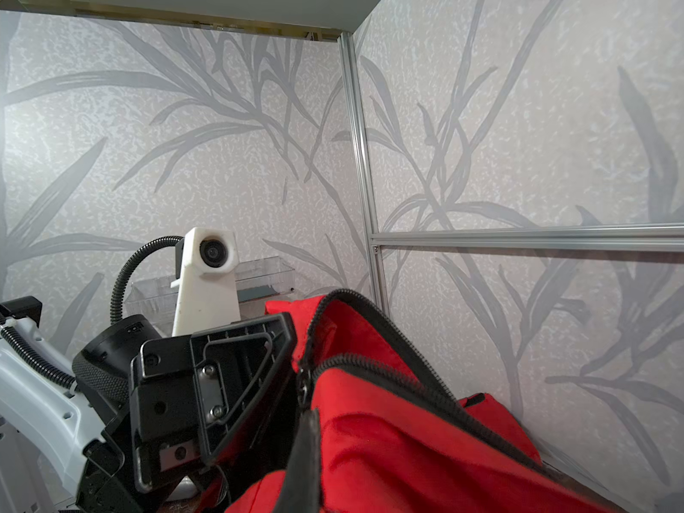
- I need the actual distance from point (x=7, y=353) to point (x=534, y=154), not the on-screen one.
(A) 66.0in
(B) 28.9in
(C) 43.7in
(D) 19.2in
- B
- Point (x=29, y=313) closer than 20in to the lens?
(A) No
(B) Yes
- B
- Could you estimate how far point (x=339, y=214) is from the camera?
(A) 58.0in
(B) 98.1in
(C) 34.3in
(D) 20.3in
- C
